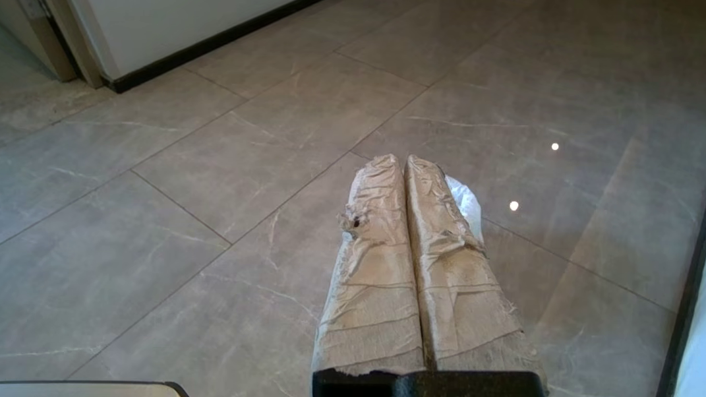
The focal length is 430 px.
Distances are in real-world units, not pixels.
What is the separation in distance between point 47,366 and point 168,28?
109.9 centimetres

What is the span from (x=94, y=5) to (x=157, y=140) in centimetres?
42.9

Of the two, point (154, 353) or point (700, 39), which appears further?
point (700, 39)

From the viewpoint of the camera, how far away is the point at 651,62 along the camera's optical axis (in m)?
1.528

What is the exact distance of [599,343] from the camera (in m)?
0.777

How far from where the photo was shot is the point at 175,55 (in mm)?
1493

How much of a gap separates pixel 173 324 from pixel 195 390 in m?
0.143

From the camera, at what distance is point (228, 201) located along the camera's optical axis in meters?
1.048

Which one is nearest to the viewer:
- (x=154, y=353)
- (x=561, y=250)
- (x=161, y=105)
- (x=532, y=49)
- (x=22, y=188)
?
(x=154, y=353)

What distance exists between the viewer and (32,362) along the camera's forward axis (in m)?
0.775

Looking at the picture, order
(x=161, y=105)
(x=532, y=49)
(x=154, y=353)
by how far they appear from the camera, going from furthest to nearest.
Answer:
(x=532, y=49) → (x=161, y=105) → (x=154, y=353)

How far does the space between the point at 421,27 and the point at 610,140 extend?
89.2 cm

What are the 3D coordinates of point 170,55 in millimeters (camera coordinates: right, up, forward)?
(-631, 495, 1482)

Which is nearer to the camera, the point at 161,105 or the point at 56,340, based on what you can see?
the point at 56,340

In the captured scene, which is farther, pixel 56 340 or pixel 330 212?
pixel 330 212

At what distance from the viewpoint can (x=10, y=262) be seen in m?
0.928

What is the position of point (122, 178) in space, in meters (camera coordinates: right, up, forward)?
(-0.596, 0.053, 1.115)

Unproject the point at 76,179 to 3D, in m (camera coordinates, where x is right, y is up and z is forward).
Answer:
(-0.713, 0.051, 1.114)

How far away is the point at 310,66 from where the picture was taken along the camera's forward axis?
4.957 feet

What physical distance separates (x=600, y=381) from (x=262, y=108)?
110.7 cm

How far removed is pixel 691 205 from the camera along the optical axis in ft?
3.373

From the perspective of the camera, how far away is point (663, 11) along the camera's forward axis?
6.132 feet

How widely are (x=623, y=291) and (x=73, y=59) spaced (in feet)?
5.604
